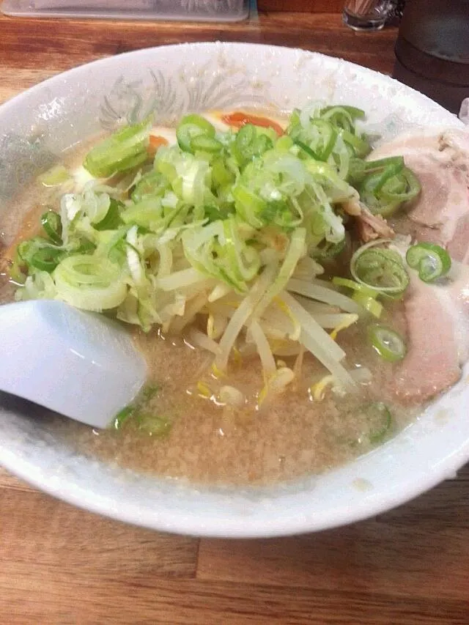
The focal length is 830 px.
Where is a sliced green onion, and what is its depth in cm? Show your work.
Pixel: (90, 282)
Edges: (53, 273), (126, 291)
Apparent span = √((126 - 53)² + (291 - 273)²) = 75 px
Real span ≈ 2.5 cm
Distance from the camera = focal length · real span / apparent span = 830 · 2.5 / 75 = 27.7 cm
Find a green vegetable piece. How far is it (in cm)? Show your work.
Pixel: (119, 151)
Edges: (89, 171), (151, 127)
Apparent span = √((151 - 89)² + (171 - 127)²) = 76 px
Real span ≈ 3.1 cm
Distance from the camera = focal length · real span / apparent span = 830 · 3.1 / 76 = 33.9 cm
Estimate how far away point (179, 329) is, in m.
0.299
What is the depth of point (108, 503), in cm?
24.0
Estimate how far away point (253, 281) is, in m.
0.278
